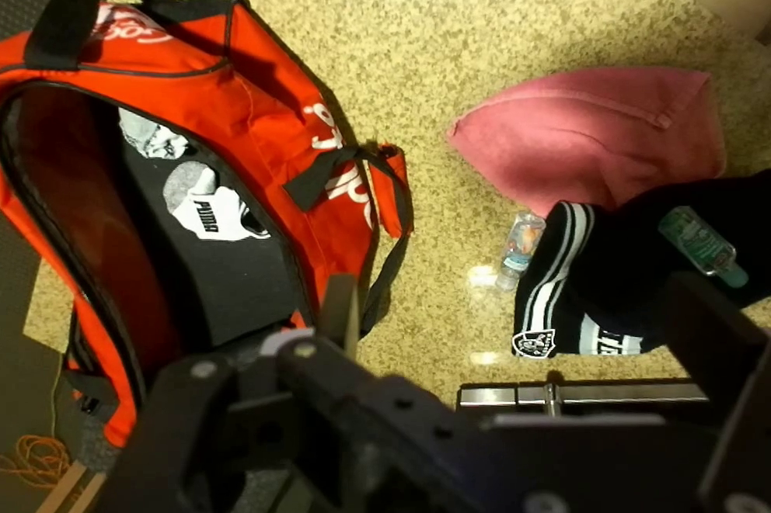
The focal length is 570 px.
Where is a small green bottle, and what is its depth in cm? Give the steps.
Position in the image: (700, 239)
Edge pixels: (692, 264), (719, 234)
Apparent span = √((719 − 692)² + (264 − 234)²) = 40 px
Real span ≈ 4.0 cm
Depth = focal length × real span ÷ apparent span = 570 × 4.0 ÷ 40 = 57.0 cm
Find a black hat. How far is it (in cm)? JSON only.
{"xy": [630, 266], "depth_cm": 62.2}
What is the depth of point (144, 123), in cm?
60.1
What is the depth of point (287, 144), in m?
0.544
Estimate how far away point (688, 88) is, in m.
0.554
